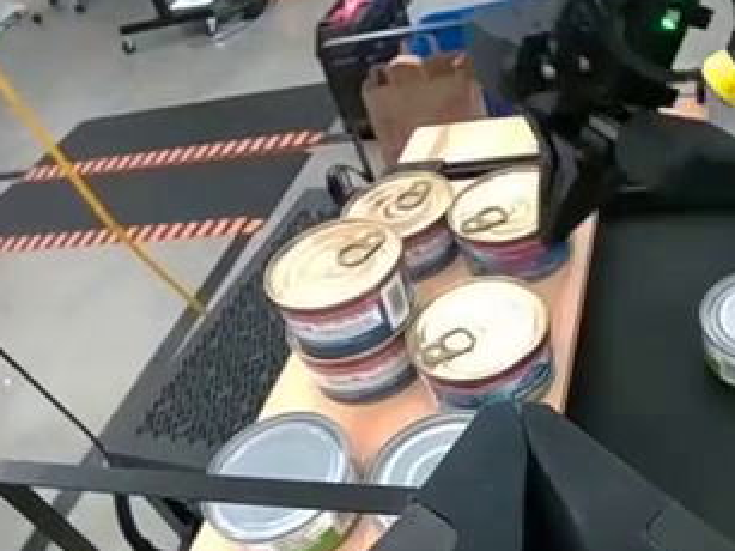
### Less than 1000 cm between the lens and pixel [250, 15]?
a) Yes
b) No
a

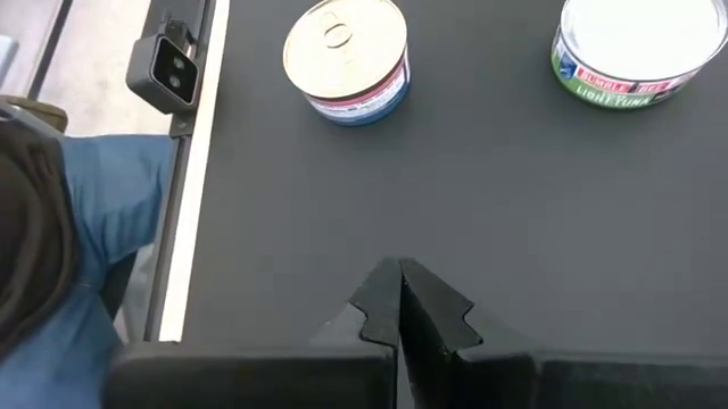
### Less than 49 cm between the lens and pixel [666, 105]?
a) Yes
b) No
a

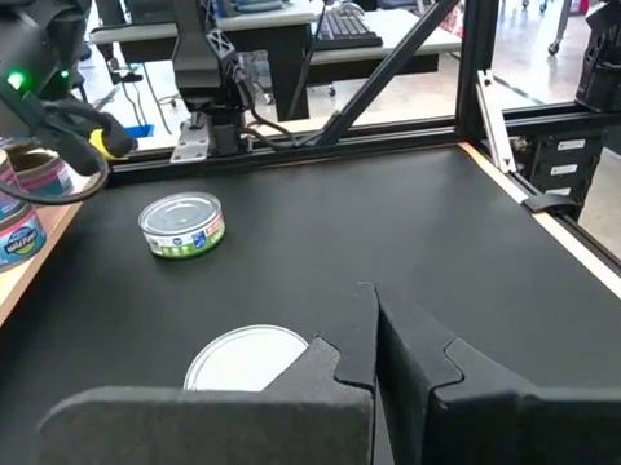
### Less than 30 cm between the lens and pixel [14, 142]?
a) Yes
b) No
b

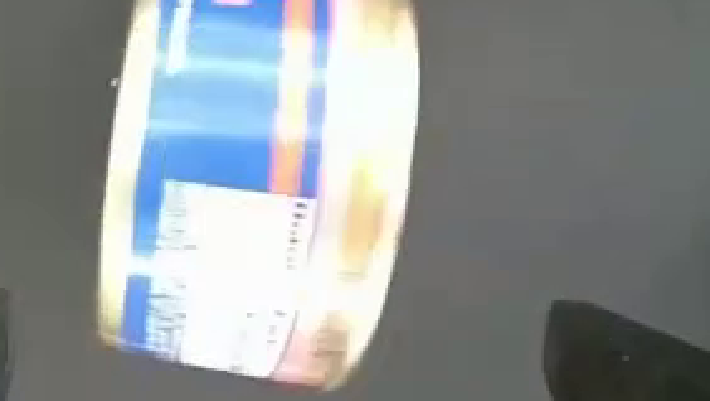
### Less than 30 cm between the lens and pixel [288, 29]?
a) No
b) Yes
b

